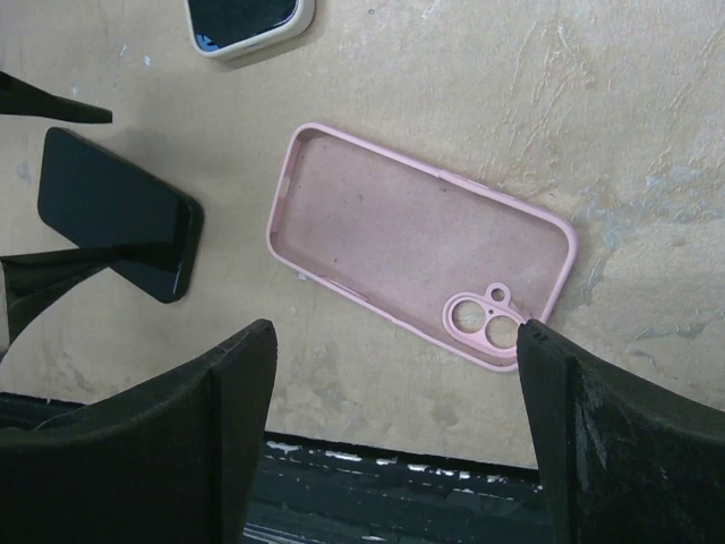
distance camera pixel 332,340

Pixel 332,340 sits about 27.5 centimetres away.

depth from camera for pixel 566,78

Roughly 19.9 centimetres from the viewpoint.

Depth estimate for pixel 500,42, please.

The camera is 21.0 centimetres from pixel 500,42.

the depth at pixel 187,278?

I'd estimate 31.6 centimetres.

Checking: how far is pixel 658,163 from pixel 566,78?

5.1 centimetres

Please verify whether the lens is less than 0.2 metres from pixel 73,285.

No

